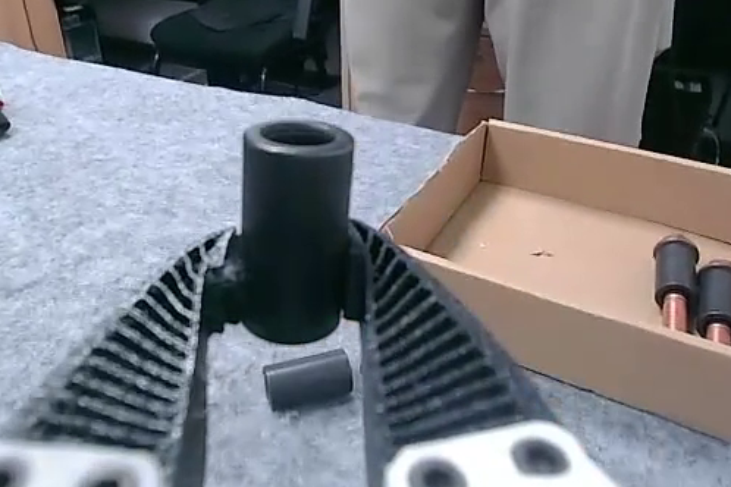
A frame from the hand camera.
### For my lab report, what is the width of the spare sleeve? No need to be exact.
Around 19 millimeters.

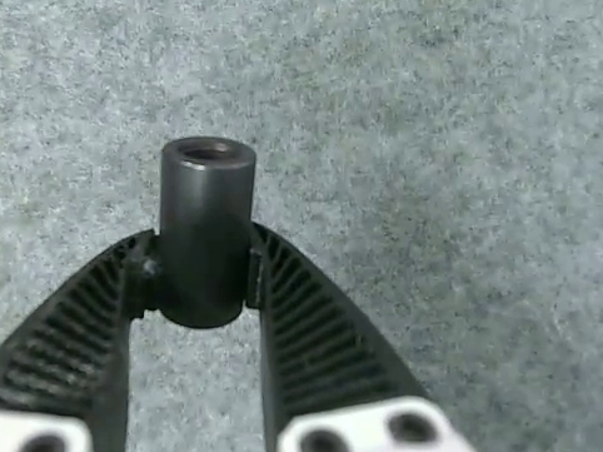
### For my lab report, what is the width of the black cylindrical sleeve? No need to be exact.
Around 19 millimeters.

